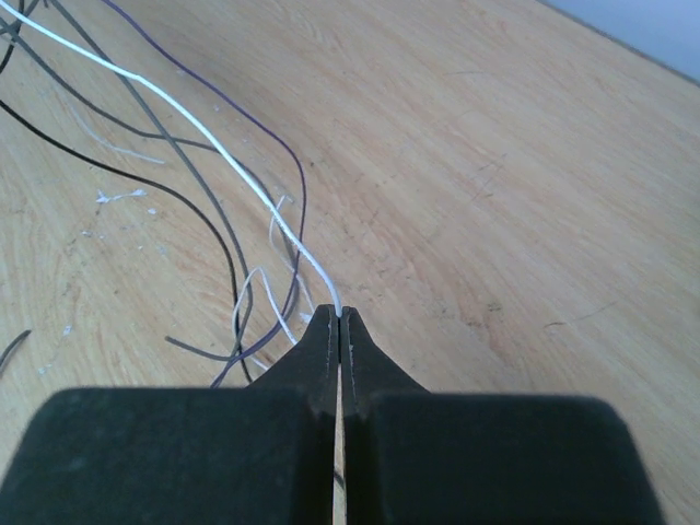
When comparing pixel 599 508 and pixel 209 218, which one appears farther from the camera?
pixel 209 218

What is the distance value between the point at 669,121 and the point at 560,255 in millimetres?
204

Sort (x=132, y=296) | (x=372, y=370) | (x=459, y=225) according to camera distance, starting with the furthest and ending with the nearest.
(x=459, y=225) > (x=132, y=296) > (x=372, y=370)

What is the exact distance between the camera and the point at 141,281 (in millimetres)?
312

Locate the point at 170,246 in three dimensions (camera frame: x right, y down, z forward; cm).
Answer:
(-14.0, -1.4, 32.7)

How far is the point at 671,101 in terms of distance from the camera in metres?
0.417

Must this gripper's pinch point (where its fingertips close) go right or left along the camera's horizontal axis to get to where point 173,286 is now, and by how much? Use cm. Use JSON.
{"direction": "left", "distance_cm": 12.5}

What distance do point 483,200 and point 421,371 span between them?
0.155 meters

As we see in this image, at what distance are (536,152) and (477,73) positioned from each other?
4.47 inches

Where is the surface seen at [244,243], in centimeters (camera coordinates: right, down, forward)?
(-8.3, -1.7, 33.0)

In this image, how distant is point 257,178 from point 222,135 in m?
0.063

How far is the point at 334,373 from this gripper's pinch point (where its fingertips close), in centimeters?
5.9

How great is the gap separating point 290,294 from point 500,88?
0.972ft

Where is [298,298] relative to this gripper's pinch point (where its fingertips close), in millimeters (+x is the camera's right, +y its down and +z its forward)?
(-33, 6, 159)

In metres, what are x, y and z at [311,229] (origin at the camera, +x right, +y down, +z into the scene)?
(-0.032, -0.028, 0.337)

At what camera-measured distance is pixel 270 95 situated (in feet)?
1.352

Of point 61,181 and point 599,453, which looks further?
point 61,181

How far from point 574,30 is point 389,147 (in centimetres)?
28.0

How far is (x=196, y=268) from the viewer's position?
0.319 metres

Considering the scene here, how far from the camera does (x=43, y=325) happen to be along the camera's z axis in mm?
295

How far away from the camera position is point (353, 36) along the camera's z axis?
1.508 ft

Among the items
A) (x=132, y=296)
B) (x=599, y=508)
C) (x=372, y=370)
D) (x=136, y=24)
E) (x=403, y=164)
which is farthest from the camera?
(x=136, y=24)

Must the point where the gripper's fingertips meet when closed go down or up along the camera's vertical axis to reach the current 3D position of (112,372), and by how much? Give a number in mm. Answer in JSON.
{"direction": "down", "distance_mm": 52}

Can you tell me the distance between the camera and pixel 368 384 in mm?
80

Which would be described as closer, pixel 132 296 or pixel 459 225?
pixel 132 296

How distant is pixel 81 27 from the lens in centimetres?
46.1

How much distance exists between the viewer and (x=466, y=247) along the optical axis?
13.02 inches
